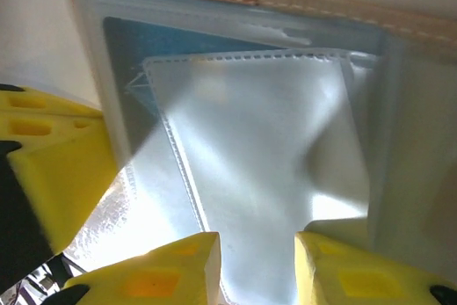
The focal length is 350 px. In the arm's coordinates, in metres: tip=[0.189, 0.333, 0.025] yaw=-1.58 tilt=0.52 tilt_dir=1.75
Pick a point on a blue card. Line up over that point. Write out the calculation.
Blue card: at (164, 42)
Going straight down, the gripper lands at: (273, 229)
Gap right in the image ≈ -0.032 m
Gap up in the image ≈ 0.050 m
Image right, in the arm's axes = (cos(yaw), sin(yaw)) = (cos(-1.58), sin(-1.58)) = (-0.009, -1.000)
Image up, in the arm's axes = (-sin(yaw), cos(yaw)) = (1.000, -0.009)
Move = gap right × image right + gap up × image up = -0.032 × (-0.009, -1.000) + 0.050 × (1.000, -0.009) = (0.050, 0.032) m
Goal = tip + move = (0.189, 0.333) + (0.050, 0.032) = (0.239, 0.365) m
Distance to move = √(0.050² + 0.032²) = 0.059 m
Lined up before moving (within 0.02 m)? 0.059 ≥ 0.02, so no
